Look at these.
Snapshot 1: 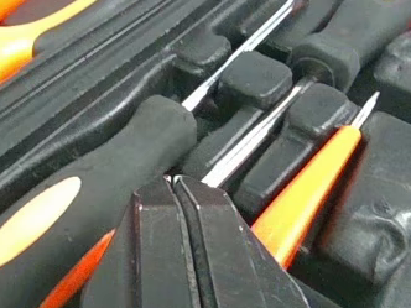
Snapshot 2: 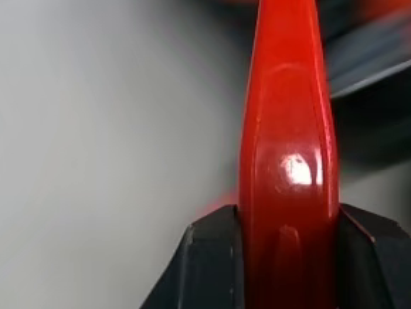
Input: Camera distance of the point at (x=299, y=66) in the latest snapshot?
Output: approximately 9.7 cm
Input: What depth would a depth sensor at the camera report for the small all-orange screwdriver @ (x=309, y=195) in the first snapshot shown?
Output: approximately 11.7 cm
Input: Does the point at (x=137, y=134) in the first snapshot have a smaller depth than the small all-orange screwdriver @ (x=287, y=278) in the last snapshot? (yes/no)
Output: no
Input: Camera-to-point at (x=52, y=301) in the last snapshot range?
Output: approximately 15.8 cm
